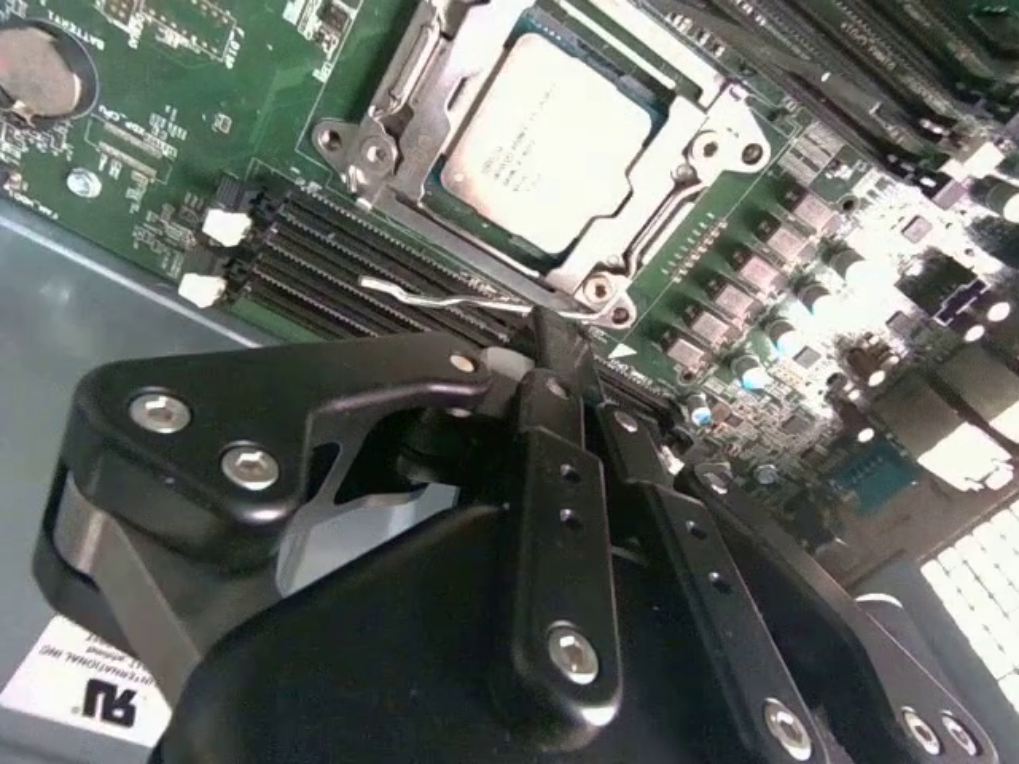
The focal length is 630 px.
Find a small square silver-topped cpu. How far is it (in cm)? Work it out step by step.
Location: (543, 155)
Endpoints: (507, 230), (596, 74)
Span in pixels = √((596 - 507)² + (230 - 74)²) = 180 px
Real span ≈ 4.3 cm
Depth = focal length × real span / span in pixels = 630 × 4.3 / 180 = 15.1 cm
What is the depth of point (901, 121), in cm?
15.6
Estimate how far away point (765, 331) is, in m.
0.193
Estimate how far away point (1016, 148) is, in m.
0.164
